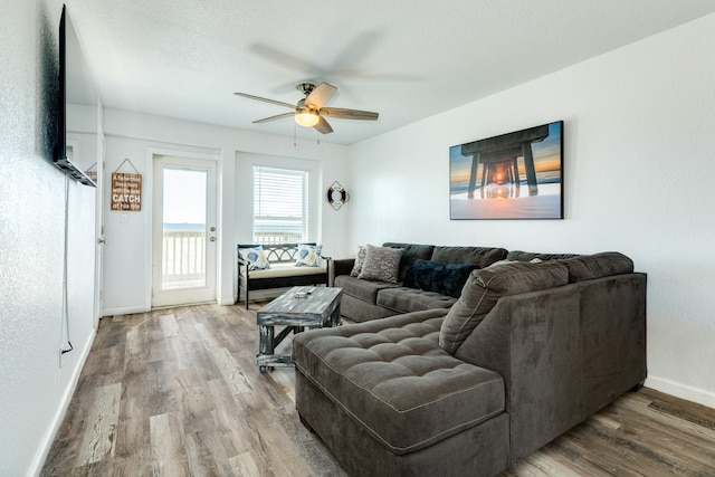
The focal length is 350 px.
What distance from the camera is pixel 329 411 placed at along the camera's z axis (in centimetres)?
161

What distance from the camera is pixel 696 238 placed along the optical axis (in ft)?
7.22

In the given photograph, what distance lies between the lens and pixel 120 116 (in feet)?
13.4

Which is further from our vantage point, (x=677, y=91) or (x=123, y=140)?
(x=123, y=140)

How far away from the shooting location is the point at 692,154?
2223 mm

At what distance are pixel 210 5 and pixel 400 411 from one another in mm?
2459

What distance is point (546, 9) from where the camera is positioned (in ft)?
6.93

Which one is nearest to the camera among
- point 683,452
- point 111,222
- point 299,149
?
point 683,452

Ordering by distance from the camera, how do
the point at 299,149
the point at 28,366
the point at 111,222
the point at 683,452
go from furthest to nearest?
the point at 299,149
the point at 111,222
the point at 683,452
the point at 28,366

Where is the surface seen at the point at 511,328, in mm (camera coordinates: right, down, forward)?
(649, 382, 1470)

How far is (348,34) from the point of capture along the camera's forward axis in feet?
7.94

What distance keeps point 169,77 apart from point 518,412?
3.67 m

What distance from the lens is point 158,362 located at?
2.78 m

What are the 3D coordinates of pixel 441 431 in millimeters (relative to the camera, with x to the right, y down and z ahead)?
(309, 709, 1275)

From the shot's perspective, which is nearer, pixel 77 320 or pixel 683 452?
pixel 683 452

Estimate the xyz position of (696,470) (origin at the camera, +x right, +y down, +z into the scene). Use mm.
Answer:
(1546, 1060, 1586)

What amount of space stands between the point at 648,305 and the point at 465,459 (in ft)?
6.49

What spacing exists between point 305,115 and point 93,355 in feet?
8.80

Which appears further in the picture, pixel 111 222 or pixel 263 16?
pixel 111 222

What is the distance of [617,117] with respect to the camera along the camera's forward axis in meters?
2.56

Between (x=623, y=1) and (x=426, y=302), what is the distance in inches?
93.5

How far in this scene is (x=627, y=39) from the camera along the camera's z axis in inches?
95.7

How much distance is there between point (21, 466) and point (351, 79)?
126 inches
